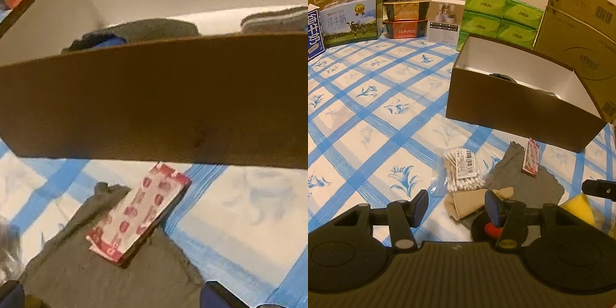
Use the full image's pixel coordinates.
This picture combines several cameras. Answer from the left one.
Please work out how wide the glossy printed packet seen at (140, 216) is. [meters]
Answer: 0.03
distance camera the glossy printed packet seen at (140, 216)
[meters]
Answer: 0.29
